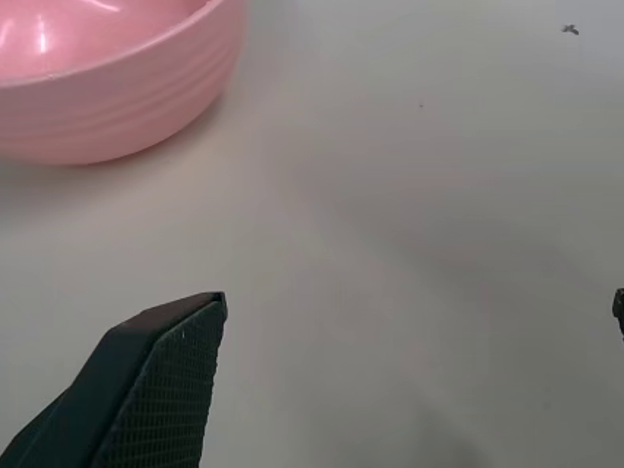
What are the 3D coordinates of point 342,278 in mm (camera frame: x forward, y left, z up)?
(181, -10, -14)

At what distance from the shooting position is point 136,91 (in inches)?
7.84

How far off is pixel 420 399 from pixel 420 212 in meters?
0.071

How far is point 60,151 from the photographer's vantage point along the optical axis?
0.211 meters

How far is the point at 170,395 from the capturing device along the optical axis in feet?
0.251

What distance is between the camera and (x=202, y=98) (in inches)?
8.75

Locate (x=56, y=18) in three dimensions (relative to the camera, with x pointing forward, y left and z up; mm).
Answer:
(274, 115, 97)

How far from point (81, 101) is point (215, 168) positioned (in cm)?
5.3

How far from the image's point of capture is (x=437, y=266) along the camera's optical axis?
0.179m

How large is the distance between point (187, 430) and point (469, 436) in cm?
8.4

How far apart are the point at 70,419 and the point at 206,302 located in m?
0.035

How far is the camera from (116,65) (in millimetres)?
186

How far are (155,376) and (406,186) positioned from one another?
0.149 metres

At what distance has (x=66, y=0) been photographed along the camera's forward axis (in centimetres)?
27.5

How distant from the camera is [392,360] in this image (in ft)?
0.516

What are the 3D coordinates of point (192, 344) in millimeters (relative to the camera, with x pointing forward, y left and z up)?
(86, 17, -16)

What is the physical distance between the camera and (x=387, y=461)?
0.138 metres

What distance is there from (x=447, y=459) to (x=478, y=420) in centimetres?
1.3
